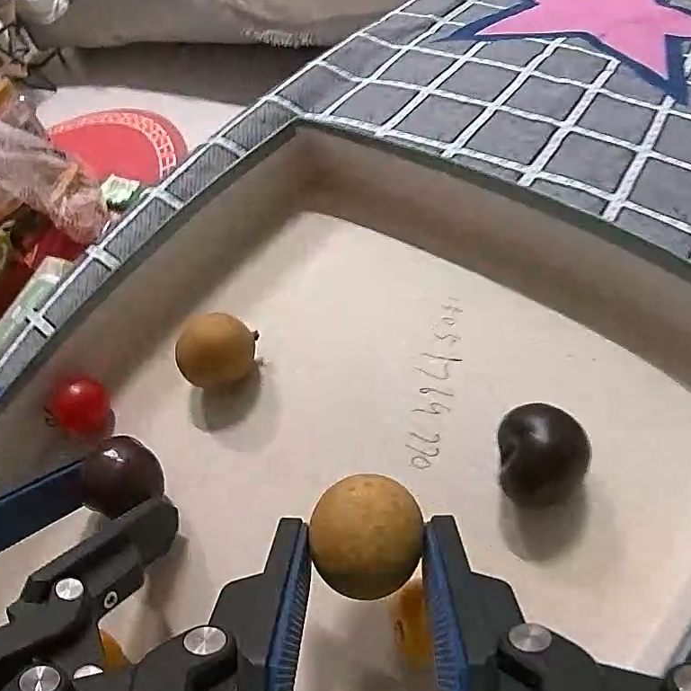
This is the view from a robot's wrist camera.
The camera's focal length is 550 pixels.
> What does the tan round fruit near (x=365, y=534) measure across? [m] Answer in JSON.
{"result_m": 0.023}
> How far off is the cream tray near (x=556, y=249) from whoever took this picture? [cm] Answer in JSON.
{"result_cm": 16.6}
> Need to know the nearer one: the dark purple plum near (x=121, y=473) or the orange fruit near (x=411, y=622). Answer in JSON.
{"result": "orange fruit"}
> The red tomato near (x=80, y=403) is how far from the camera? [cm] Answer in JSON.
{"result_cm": 17.7}
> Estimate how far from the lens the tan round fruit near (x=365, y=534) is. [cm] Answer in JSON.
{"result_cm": 10.9}
